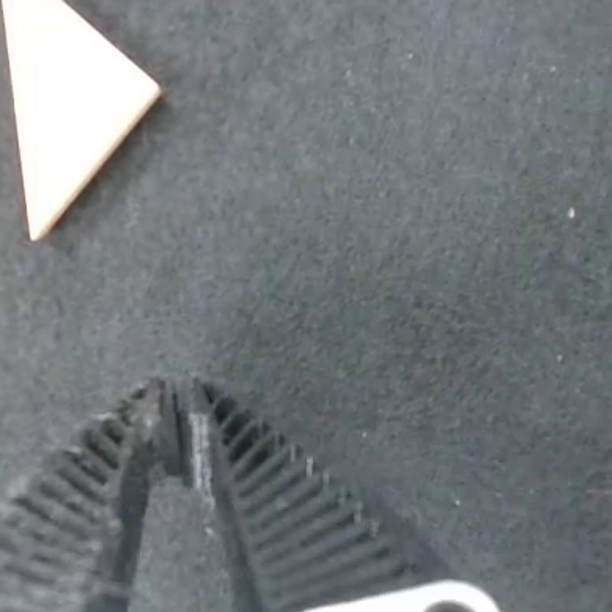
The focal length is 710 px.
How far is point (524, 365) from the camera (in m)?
0.139
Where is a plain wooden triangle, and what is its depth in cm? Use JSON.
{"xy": [65, 87], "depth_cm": 12.1}
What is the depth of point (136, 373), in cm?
13.7
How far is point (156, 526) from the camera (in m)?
0.141
